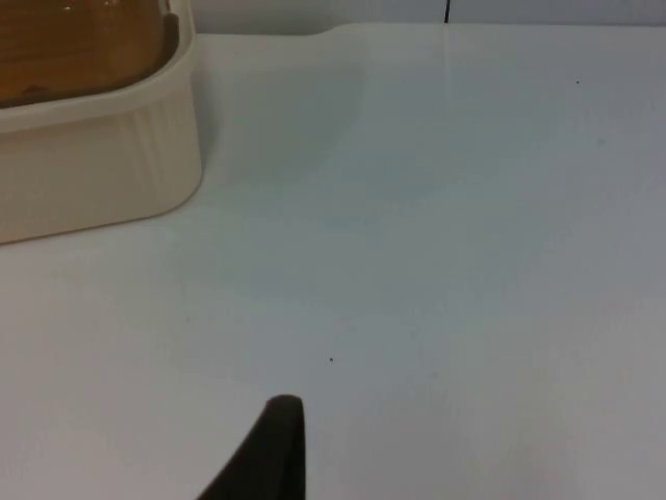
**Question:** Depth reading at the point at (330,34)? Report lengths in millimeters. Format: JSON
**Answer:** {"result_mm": 719}

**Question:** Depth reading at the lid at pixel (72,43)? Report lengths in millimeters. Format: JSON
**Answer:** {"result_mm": 420}

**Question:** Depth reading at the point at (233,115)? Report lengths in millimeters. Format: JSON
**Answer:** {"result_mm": 628}

